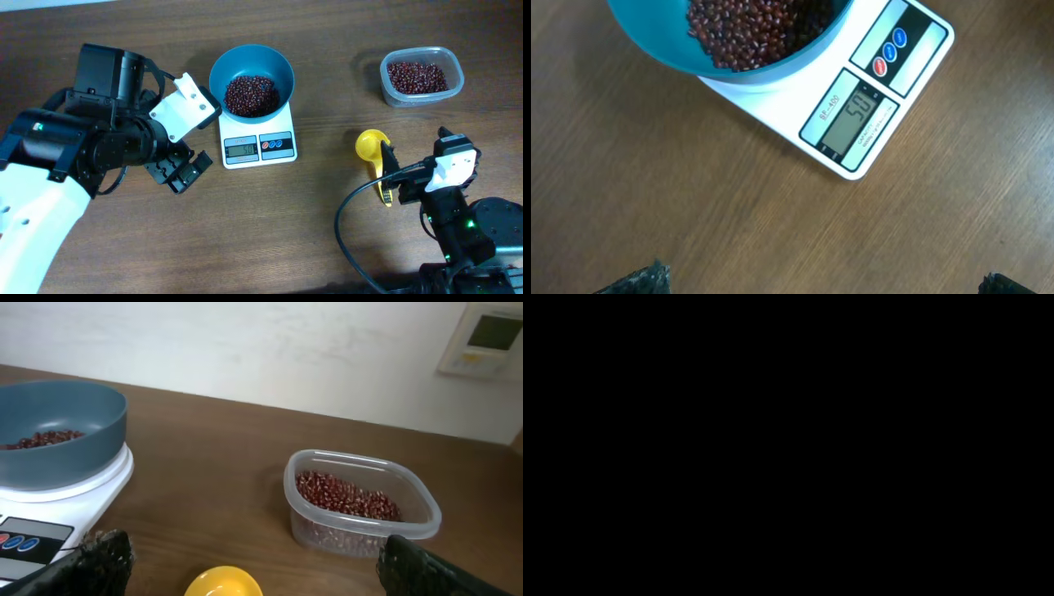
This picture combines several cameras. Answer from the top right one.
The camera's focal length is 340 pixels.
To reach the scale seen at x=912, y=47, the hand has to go right.
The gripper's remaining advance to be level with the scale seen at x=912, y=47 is 218 mm.
